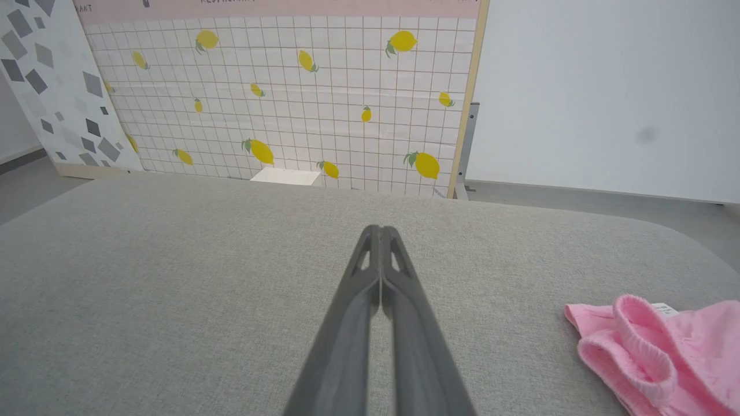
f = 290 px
greater camera distance (the spot at pixel <196, 46>, the spot at pixel <572, 398>):
spot at pixel <196, 46>
the spot at pixel <469, 196> camera range (centimetres):
96.4
which farther the spot at pixel <588, 69> or the spot at pixel <288, 361>:
spot at pixel <588, 69>
the spot at pixel <82, 80> distance from viewpoint (centimetres):
89.9
the spot at pixel <513, 88> z distance from camera (centimetres):
81.6
